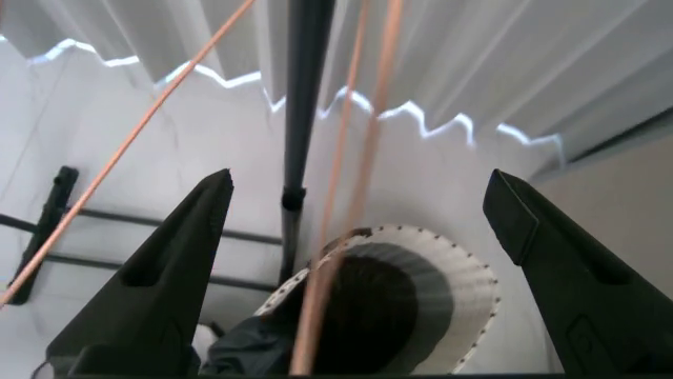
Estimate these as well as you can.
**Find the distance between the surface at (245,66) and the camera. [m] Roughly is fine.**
1.16 metres

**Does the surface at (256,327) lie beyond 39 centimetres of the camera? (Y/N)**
Y

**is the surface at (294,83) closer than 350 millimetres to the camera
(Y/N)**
Y

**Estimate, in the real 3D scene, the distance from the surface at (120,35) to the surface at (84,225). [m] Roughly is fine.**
0.61 metres

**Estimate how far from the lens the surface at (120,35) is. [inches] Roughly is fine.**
42 inches

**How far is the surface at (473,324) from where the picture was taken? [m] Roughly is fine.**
0.68 metres

